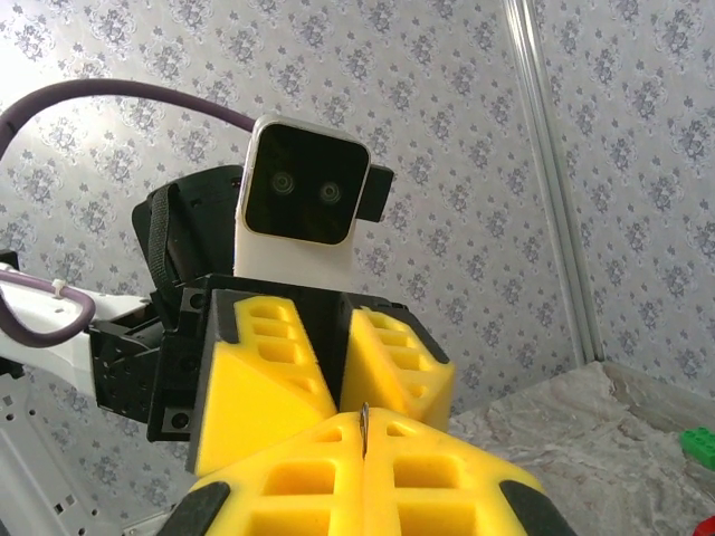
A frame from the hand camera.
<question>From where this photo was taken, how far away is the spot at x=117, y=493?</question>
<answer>about 70.3 cm</answer>
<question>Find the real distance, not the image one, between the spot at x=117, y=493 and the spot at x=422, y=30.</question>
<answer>about 92.0 cm</answer>
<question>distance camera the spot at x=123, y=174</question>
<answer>about 66.4 cm</answer>
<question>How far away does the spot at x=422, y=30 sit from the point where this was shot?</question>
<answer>about 73.8 cm</answer>
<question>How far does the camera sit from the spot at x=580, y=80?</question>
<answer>about 68.8 cm</answer>
